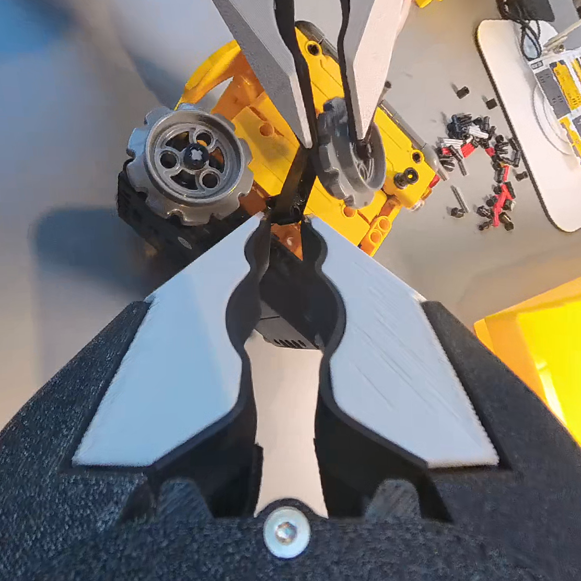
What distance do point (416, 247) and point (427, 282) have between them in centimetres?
2.7

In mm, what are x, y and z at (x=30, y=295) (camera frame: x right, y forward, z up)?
(-118, 192, -1)

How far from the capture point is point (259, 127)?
16.6 centimetres

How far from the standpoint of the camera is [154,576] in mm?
50

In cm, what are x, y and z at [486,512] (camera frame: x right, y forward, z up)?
(2.7, 6.0, -3.0)

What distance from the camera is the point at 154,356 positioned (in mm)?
82

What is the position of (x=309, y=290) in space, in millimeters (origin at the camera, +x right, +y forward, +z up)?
(7, 158, 1)

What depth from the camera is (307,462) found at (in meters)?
0.244

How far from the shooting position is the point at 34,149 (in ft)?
0.658

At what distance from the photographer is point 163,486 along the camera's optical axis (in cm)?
6.3

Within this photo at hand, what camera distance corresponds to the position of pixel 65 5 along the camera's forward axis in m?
0.216

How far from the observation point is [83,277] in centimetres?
20.3

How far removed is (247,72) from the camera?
0.535ft
